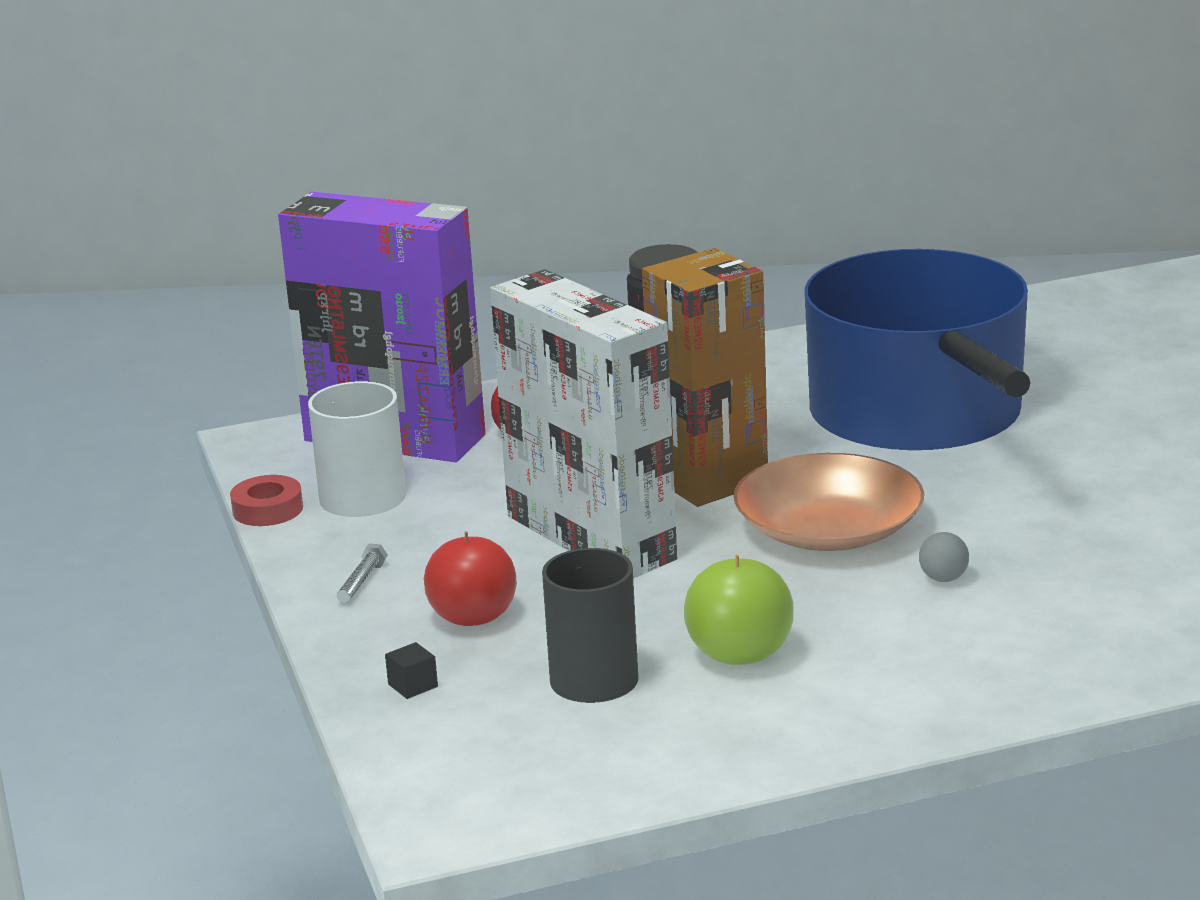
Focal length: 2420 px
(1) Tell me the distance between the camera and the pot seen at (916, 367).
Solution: Looking through the camera, the pot seen at (916, 367) is about 2.11 m away.
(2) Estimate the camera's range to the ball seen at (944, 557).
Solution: From the viewpoint of this photo, the ball seen at (944, 557) is 1.91 m away.
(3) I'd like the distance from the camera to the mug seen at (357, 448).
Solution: The camera is separated from the mug seen at (357, 448) by 2.06 m.
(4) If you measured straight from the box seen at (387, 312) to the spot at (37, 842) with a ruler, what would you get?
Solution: The vector from the box seen at (387, 312) to the spot at (37, 842) has a length of 1.15 m.
